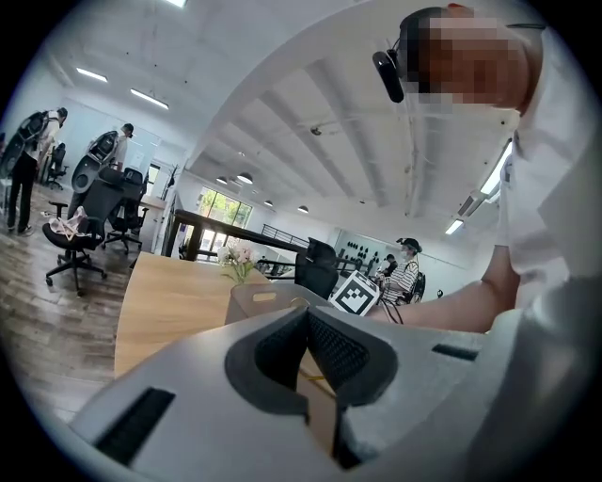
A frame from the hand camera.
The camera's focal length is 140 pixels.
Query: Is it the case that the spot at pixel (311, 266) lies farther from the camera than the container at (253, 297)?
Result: Yes
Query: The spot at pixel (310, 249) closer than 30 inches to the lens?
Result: No
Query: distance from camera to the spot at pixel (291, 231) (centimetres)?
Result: Looks like 628.7 centimetres.
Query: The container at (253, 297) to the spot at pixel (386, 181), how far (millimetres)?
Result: I get 4800 millimetres.
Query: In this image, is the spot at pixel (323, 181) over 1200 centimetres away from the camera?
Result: No
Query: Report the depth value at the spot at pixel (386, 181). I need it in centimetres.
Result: Estimated at 380.8 centimetres.
